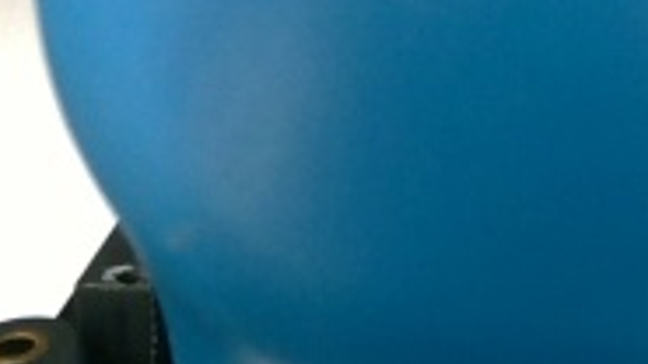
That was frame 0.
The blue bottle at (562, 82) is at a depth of 41 mm.
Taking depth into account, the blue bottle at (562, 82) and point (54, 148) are 278 mm apart.
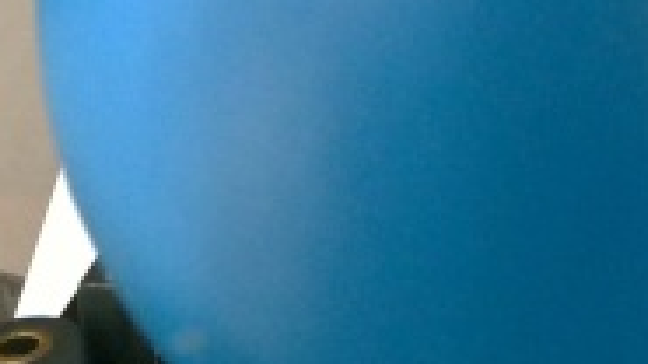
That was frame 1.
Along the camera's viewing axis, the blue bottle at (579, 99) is 46 mm out.
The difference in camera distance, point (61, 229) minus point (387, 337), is 252 mm.
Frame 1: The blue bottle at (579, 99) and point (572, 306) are 14 mm apart.
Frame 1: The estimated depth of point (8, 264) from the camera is 1058 mm.
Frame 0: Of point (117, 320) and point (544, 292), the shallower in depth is point (544, 292).
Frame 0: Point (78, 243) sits 263 mm from the camera.
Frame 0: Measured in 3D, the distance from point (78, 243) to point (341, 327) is 232 mm.
